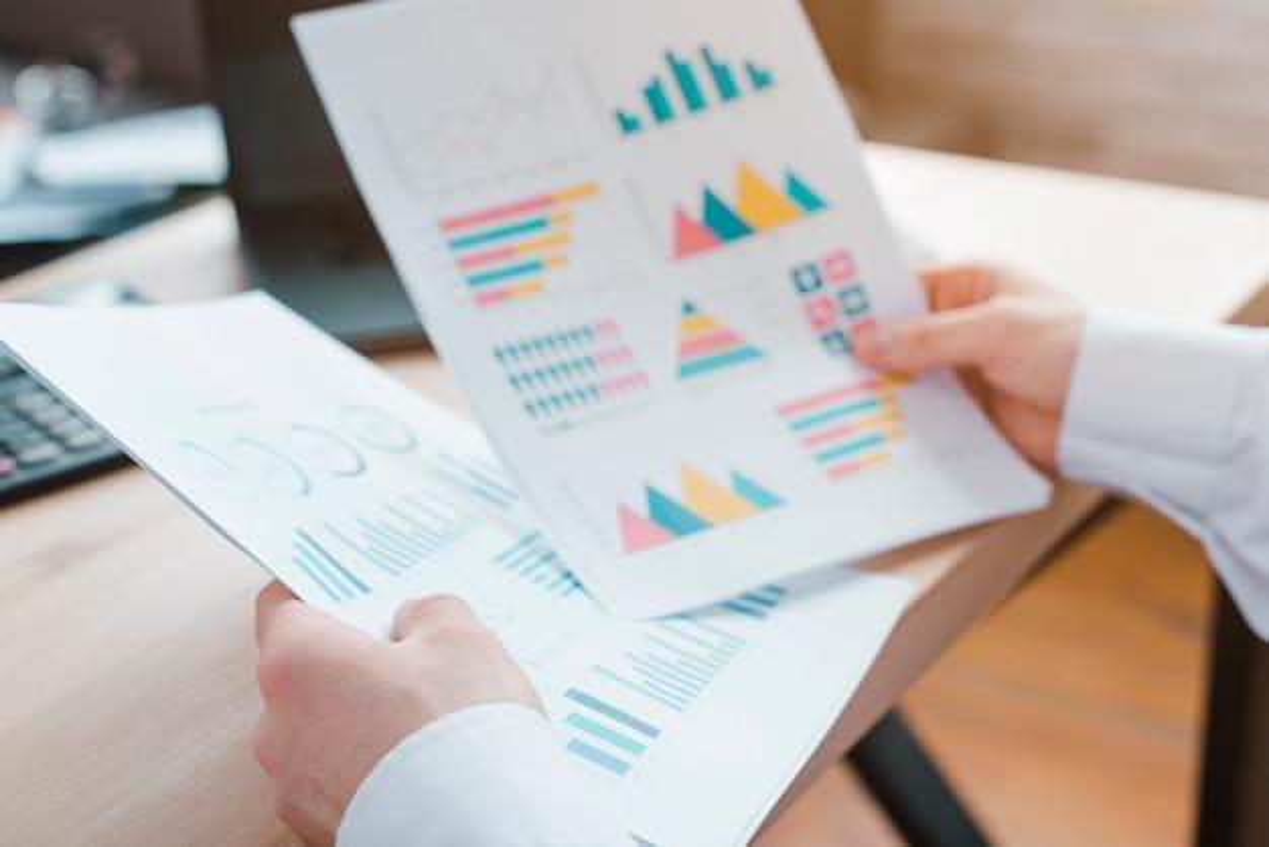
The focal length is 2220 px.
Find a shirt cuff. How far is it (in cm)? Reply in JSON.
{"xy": [1154, 408], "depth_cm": 104.0}
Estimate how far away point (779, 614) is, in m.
0.928
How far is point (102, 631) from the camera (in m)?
0.914
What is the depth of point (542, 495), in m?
0.955
